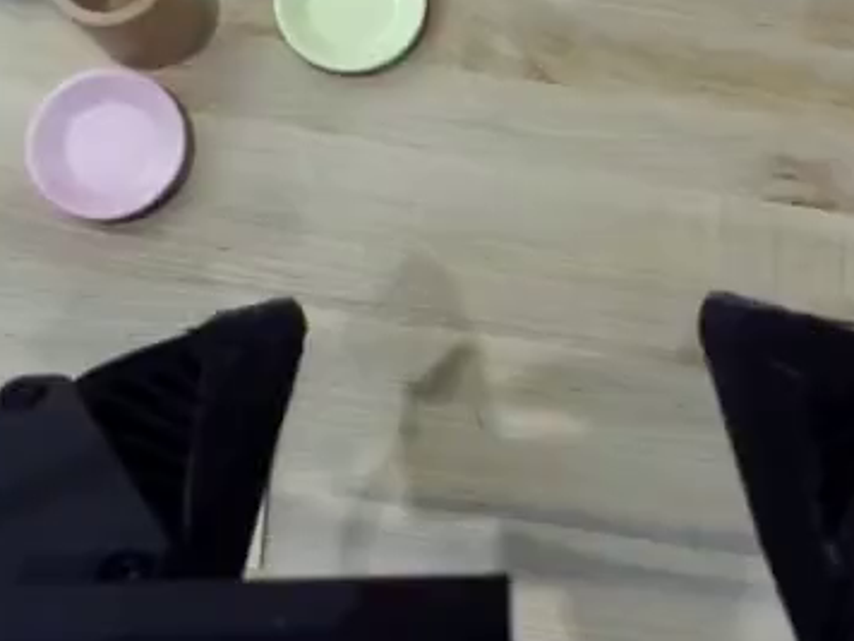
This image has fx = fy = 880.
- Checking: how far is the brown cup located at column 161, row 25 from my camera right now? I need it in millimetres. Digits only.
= 428
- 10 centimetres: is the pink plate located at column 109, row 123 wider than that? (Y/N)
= N
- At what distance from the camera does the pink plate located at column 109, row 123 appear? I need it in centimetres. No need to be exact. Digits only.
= 45
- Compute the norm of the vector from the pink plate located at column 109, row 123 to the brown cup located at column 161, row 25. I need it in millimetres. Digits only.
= 62
